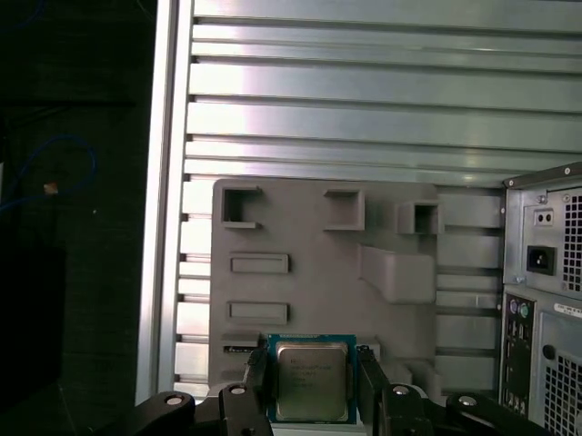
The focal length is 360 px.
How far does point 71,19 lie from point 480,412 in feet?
5.289

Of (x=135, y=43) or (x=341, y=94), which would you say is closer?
(x=341, y=94)

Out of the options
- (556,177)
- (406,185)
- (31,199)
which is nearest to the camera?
(556,177)

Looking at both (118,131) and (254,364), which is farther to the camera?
(118,131)

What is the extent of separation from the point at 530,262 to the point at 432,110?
0.557 feet

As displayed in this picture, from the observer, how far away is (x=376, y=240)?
346mm

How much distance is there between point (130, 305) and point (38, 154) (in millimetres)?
618

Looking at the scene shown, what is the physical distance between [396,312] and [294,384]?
0.222 m

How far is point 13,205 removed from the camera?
48.57 inches

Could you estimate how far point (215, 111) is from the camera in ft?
1.175

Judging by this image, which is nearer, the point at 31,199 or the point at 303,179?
the point at 303,179

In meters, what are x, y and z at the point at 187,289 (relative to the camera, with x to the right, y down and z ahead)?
(-0.102, 0.066, 0.355)

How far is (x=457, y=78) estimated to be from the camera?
0.355 metres

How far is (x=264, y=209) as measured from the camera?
34.8cm

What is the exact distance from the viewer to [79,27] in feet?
4.102

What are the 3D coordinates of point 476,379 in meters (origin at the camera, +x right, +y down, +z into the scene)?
(0.182, 0.154, 0.348)

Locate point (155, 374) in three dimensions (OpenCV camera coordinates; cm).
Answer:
(-13.6, 15.2, 35.7)

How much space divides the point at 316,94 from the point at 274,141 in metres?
0.063

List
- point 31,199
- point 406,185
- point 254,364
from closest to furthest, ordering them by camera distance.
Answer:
point 254,364
point 406,185
point 31,199

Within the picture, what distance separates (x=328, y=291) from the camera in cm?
34.5

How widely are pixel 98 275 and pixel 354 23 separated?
1192 millimetres

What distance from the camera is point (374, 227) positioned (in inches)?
13.63

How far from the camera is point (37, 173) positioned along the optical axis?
123.8 cm
